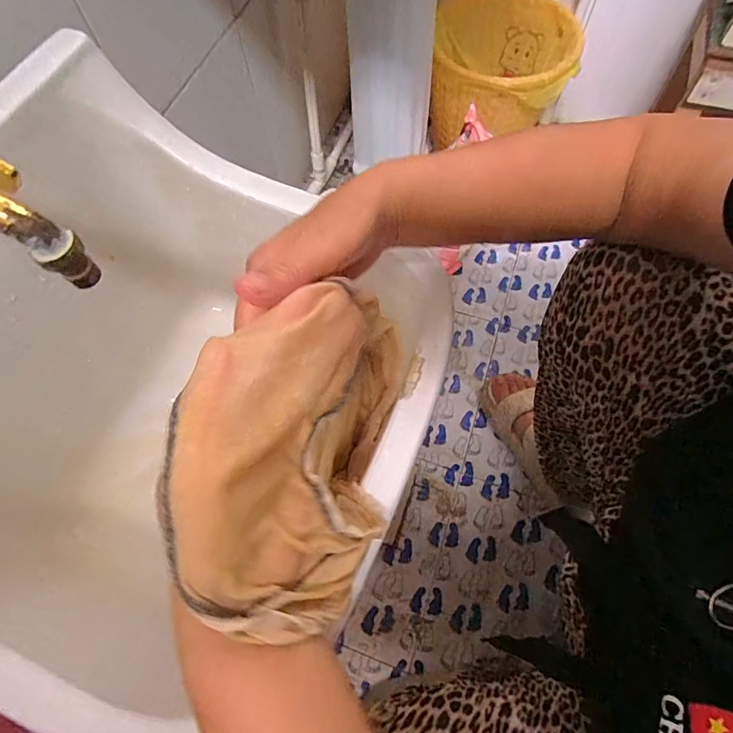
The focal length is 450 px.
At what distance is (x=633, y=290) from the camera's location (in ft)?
1.178

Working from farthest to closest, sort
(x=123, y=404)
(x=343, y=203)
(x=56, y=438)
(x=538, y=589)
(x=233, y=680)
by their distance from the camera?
(x=538, y=589)
(x=123, y=404)
(x=56, y=438)
(x=343, y=203)
(x=233, y=680)

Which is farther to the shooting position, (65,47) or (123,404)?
(123,404)

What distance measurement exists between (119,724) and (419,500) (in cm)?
53.3

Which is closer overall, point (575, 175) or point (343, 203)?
point (343, 203)

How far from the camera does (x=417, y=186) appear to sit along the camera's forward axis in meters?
0.285

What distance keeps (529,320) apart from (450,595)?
50.7 centimetres

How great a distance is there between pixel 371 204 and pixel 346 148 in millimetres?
884

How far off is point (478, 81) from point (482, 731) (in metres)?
0.876

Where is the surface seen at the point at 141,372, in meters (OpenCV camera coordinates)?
(-0.254, 0.006, 0.499)

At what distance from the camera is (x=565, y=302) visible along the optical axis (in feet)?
1.360

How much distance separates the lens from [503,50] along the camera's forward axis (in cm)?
91.8

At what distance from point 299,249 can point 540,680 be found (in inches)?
15.44

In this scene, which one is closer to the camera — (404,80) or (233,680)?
(233,680)

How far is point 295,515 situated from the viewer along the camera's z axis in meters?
0.230

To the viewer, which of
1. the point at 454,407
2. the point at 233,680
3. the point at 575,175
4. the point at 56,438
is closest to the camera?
the point at 233,680

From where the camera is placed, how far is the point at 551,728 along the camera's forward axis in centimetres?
31.9

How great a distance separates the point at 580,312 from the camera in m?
0.395

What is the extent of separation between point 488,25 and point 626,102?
36.7 cm

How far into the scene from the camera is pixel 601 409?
1.346 feet

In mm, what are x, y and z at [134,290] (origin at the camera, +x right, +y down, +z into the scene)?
(-244, -80, 464)

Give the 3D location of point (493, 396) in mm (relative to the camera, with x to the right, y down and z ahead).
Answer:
(219, 52, 776)

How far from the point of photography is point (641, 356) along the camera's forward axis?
371 mm
